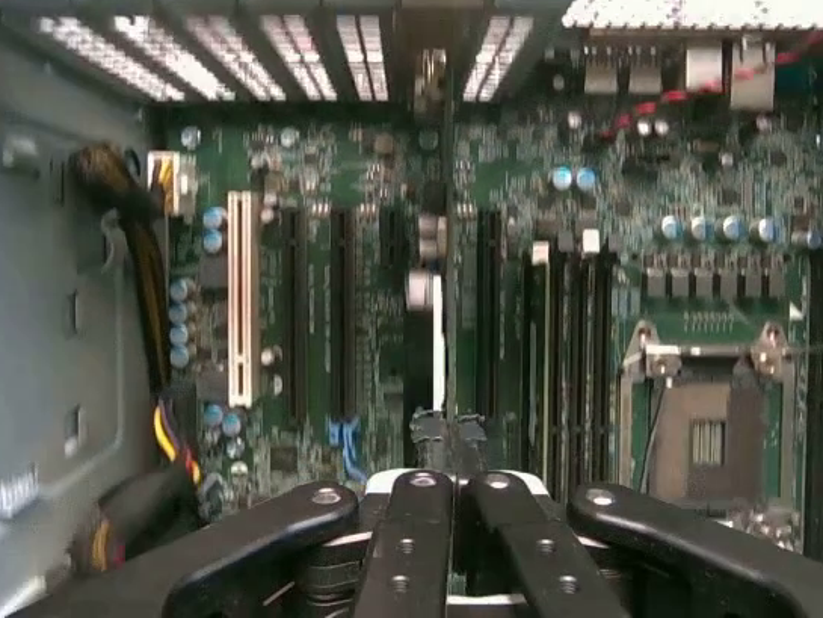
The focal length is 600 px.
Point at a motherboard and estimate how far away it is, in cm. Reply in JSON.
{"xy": [624, 266], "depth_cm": 25.3}
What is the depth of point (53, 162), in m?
0.183
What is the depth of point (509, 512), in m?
0.099
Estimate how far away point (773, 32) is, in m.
0.217
